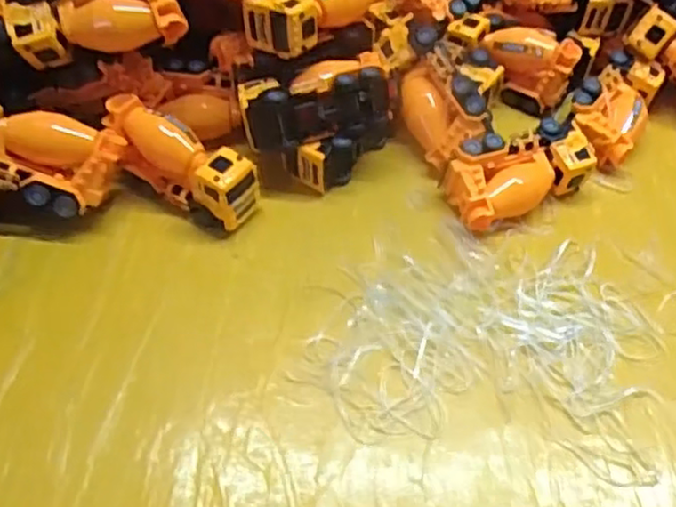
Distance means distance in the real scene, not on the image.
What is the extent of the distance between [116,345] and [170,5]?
208 millimetres

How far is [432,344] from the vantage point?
399mm

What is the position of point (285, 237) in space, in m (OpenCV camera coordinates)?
(-0.035, -0.010, 0.456)

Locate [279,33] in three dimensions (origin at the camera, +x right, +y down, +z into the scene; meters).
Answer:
(-0.037, -0.139, 0.439)

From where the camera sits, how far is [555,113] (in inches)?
21.11

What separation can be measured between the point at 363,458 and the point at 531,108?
1.051 feet

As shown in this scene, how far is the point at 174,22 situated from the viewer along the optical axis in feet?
1.426

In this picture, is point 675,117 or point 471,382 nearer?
point 471,382

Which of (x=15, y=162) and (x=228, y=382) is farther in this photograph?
(x=15, y=162)

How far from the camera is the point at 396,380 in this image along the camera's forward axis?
0.388 metres

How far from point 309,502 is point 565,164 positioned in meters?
0.277

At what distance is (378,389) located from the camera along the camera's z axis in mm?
385

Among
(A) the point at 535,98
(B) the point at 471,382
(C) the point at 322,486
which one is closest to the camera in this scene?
(C) the point at 322,486

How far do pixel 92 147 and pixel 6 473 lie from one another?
0.629 feet

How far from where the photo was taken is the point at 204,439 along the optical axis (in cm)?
36.6

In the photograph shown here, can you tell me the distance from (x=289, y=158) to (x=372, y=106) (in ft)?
0.228

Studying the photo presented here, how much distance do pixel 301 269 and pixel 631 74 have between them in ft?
0.997

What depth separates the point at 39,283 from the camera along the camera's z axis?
1.415 feet

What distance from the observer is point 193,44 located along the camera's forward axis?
52.7 centimetres

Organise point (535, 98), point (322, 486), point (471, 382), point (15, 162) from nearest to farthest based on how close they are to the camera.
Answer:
point (322, 486), point (471, 382), point (15, 162), point (535, 98)

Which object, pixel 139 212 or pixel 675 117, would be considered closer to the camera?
pixel 139 212

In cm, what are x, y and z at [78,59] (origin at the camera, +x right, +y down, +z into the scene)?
(-16.7, -12.6, 45.6)

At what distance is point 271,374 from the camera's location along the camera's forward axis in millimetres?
389
